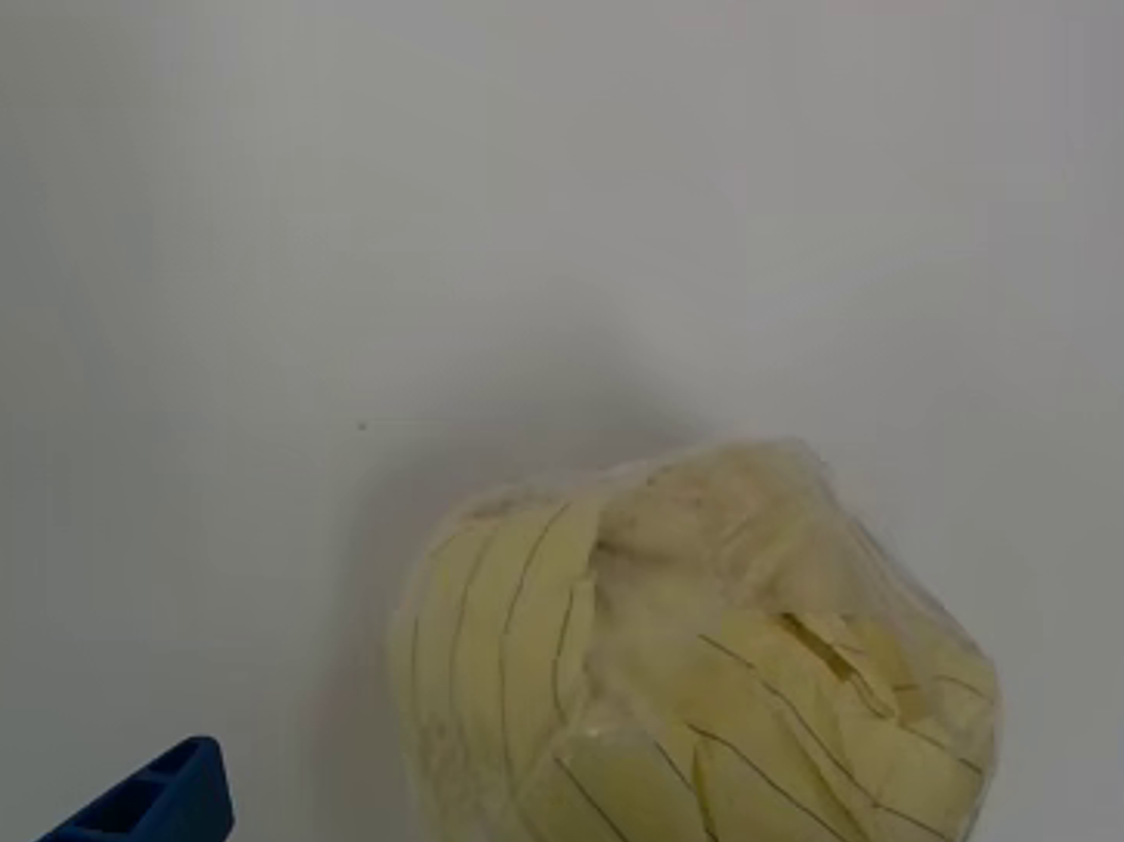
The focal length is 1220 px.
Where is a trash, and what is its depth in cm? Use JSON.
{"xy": [701, 778], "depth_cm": 10.9}
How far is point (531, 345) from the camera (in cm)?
16.9
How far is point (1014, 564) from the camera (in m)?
0.186
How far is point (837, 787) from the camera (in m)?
0.113
